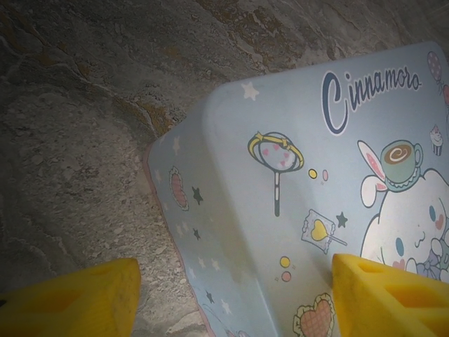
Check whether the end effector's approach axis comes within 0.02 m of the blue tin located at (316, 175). no
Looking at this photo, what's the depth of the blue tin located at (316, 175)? roughly 0.092 m
